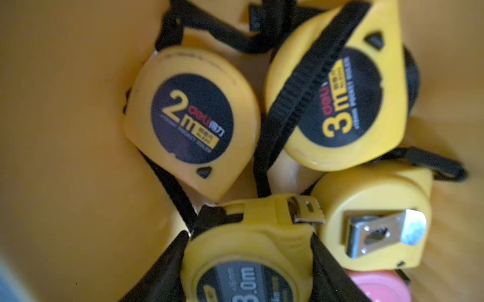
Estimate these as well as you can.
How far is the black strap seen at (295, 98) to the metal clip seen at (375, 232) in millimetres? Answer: 73
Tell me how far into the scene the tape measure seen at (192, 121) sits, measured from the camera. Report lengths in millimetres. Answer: 73
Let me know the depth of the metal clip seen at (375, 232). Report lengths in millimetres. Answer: 82
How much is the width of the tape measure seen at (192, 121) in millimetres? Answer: 57
